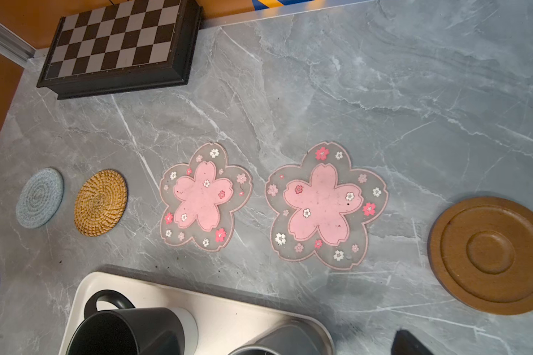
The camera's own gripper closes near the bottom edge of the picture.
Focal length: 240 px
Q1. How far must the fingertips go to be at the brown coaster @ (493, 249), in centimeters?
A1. I estimate 26.3 cm.

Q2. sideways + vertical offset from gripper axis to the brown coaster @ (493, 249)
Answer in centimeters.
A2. Move 21.5 cm to the right and 6.2 cm down.

